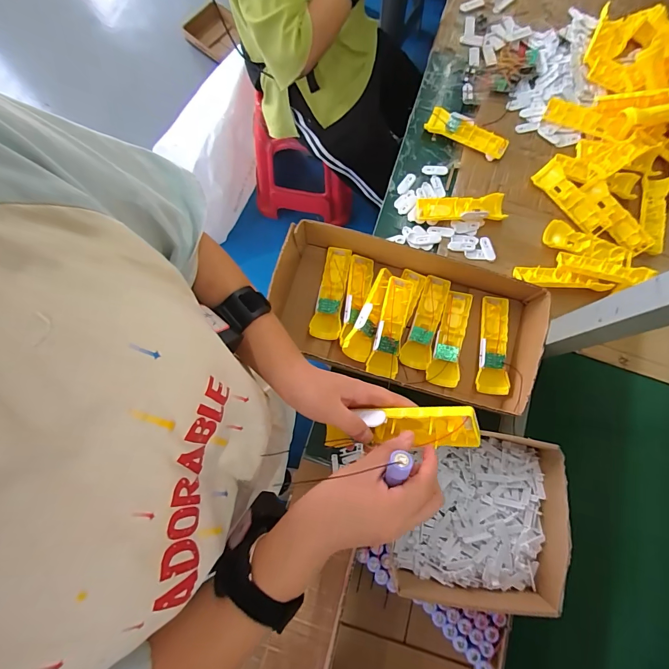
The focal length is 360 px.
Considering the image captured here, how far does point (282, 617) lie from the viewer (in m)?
0.280

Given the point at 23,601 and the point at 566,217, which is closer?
the point at 23,601

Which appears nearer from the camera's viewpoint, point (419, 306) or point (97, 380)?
point (97, 380)

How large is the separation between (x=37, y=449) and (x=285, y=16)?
0.811 metres

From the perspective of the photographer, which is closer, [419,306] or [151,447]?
[151,447]

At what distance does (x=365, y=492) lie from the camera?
0.929 feet

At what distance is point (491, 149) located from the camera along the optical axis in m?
0.713

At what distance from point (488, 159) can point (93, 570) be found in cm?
83.2

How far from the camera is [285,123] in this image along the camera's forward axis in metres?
0.978

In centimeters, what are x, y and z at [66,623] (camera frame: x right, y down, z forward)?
(-13.2, 14.3, 17.9)

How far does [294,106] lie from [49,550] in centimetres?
101.5

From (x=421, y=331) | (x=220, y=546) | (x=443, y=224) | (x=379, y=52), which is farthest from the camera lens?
(x=379, y=52)

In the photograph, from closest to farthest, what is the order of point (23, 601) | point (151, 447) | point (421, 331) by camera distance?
point (23, 601)
point (151, 447)
point (421, 331)

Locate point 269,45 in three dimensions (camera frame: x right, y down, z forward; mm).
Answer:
(-128, -565, 712)

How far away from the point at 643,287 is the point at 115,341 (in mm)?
505

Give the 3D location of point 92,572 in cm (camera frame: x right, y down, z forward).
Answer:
(-12.8, 12.6, 19.2)

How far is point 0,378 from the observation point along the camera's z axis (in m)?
0.166

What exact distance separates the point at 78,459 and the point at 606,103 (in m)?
0.989

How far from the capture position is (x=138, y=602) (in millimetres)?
209

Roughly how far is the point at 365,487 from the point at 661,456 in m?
0.879

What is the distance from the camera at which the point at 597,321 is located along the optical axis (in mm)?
452

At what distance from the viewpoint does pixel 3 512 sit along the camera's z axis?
165 mm

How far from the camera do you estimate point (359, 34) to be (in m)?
0.920
